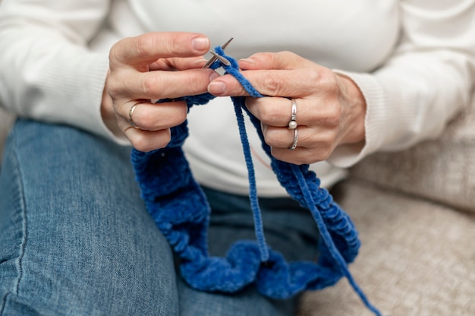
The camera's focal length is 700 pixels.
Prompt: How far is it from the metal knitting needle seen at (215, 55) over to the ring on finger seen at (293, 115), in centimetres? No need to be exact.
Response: 7

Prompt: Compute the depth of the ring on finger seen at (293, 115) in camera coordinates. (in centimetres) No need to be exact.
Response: 46

